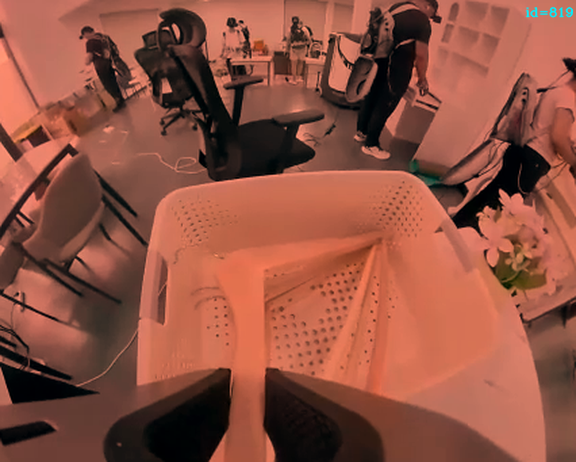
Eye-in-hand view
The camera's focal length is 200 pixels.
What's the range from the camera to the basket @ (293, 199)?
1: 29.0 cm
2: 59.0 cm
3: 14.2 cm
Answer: 1
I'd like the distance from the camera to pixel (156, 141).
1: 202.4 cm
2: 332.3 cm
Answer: 1
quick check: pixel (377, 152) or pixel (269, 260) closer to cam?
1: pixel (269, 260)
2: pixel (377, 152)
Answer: 1
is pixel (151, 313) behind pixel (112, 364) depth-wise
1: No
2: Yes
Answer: 1
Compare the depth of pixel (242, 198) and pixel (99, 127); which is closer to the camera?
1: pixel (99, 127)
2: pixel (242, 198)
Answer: 2
